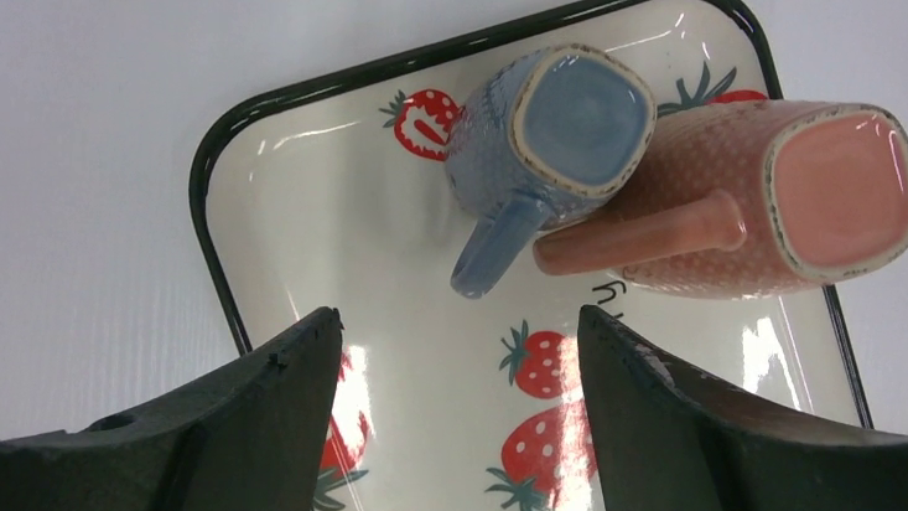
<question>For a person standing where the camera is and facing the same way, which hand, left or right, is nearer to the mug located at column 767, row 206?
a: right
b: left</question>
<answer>a</answer>
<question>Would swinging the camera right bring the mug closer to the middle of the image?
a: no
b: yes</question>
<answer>b</answer>
